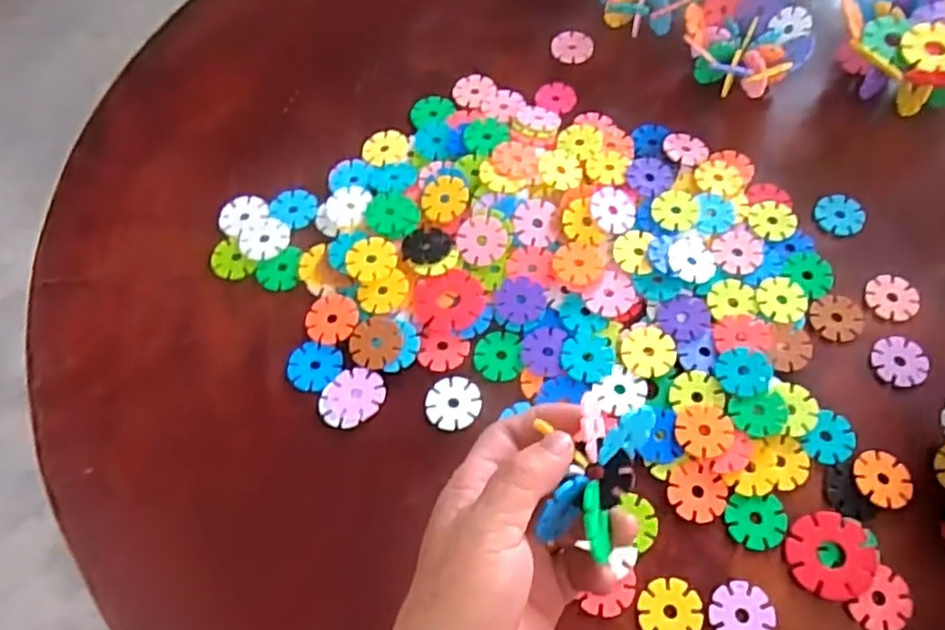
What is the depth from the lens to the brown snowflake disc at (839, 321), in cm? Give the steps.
Edge pixels: (808, 318), (865, 318)
True size parallel to the image plane ~ 3.5 cm
Size in pixels = 865 - 808 = 57 px
Focal length ~ 680 px
Distance from the camera = focal length * true size / size in pixels = 680 * 3.5 / 57 = 41.8 cm
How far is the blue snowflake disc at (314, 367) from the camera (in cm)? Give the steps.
Edge pixels: (285, 368), (343, 368)
True size parallel to the image plane ~ 3.5 cm
Size in pixels = 343 - 285 = 58 px
Distance from the camera = focal length * true size / size in pixels = 680 * 3.5 / 58 = 41.0 cm
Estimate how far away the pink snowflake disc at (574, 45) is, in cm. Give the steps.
Edge pixels: (549, 47), (594, 47)
True size parallel to the image plane ~ 3.5 cm
Size in pixels = 594 - 549 = 45 px
Distance from the camera = focal length * true size / size in pixels = 680 * 3.5 / 45 = 52.9 cm
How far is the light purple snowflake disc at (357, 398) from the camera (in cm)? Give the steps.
Edge pixels: (320, 396), (385, 396)
True size parallel to the image plane ~ 3.8 cm
Size in pixels = 385 - 320 = 65 px
Distance from the camera = focal length * true size / size in pixels = 680 * 3.8 / 65 = 39.8 cm
